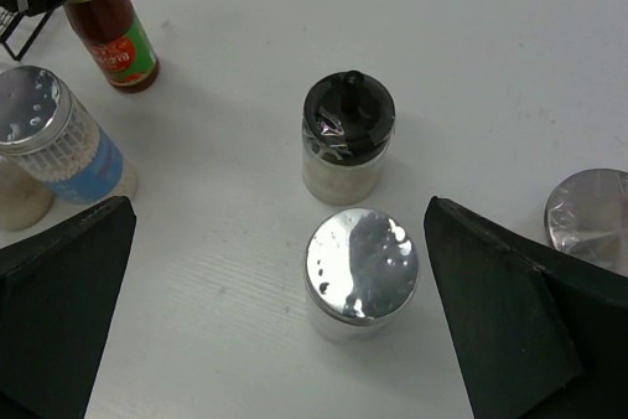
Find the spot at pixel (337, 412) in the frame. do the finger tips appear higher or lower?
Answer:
In the frame, the finger tips appear higher than the spot at pixel (337, 412).
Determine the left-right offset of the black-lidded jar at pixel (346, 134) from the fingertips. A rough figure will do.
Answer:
That's 4 cm to the right.
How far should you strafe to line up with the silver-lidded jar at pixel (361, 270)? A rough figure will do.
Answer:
That's 4 cm to the right.
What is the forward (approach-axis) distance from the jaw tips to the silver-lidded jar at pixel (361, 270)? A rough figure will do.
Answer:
3 cm forward.
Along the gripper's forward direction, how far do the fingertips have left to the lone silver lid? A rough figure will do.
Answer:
4 cm.
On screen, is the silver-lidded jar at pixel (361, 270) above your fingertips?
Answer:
No.
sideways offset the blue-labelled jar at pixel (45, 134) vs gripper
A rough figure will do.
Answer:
14 cm to the left, roughly.
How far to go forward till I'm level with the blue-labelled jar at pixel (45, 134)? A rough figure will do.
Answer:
About 11 cm, forward only.
